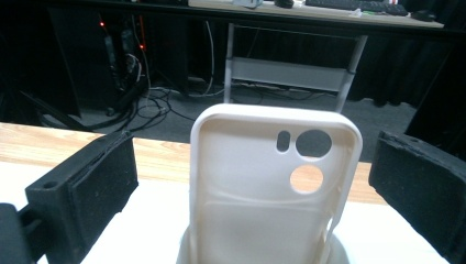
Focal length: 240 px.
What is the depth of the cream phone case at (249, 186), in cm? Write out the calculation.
Physical size ≈ 8.3 cm
Opposite edges: (191, 181), (347, 196)
Size in pixels = √((347 − 191)² + (196 − 181)²) = 157 px
Distance = focal length × physical size ÷ size in pixels = 240 × 8.3 ÷ 157 = 12.7 cm
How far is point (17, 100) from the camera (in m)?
1.225
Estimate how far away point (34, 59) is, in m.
1.165
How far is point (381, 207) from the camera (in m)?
0.276
